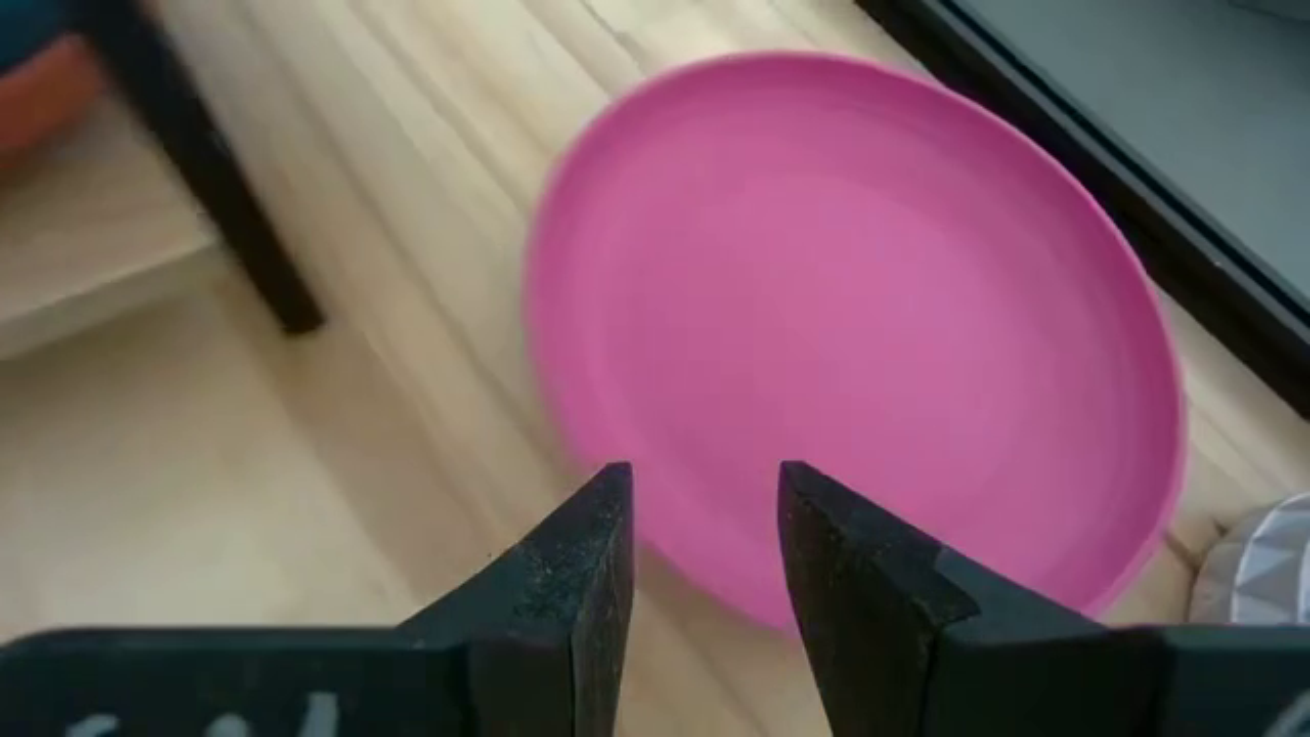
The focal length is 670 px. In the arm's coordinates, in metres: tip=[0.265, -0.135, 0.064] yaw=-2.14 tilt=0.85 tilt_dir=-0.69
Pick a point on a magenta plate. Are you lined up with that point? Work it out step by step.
Magenta plate: pixel (840, 289)
Where the gripper would land if lowered vertically: (659, 563)
Error right in the picture ≈ 0.063 m
Error up in the picture ≈ 0.094 m
Picture right, in the arm's axes = (cos(yaw), sin(yaw)) = (cos(-2.14), sin(-2.14)) = (-0.539, -0.842)
Picture up, in the arm's axes = (-sin(yaw), cos(yaw)) = (0.842, -0.539)
Move = error right × picture right + error up × picture up = 0.063 × (-0.539, -0.842) + 0.094 × (0.842, -0.539) = (0.045, -0.104) m
Target = tip + move = (0.265, -0.135) + (0.045, -0.104) = (0.310, -0.239) m
Length of the move = √(0.045² + (-0.104)²) = 0.113 m
Lined up (within 0.02 m)? 0.113 ≥ 0.02, so no
